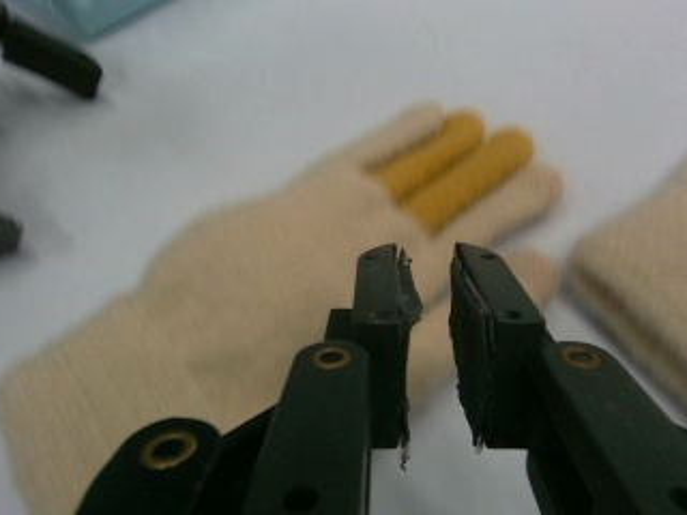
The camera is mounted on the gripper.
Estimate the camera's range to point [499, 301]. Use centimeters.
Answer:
I'd estimate 7.6 centimeters.
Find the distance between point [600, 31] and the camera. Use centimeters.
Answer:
Estimated at 22.7 centimeters.
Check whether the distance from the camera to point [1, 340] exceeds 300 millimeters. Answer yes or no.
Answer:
No.
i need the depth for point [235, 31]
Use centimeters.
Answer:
Point [235, 31] sits about 27.2 centimeters away.
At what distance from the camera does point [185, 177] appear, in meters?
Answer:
Depth: 0.212 meters.
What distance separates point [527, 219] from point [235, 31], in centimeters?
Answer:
About 20.3 centimeters, straight-line.
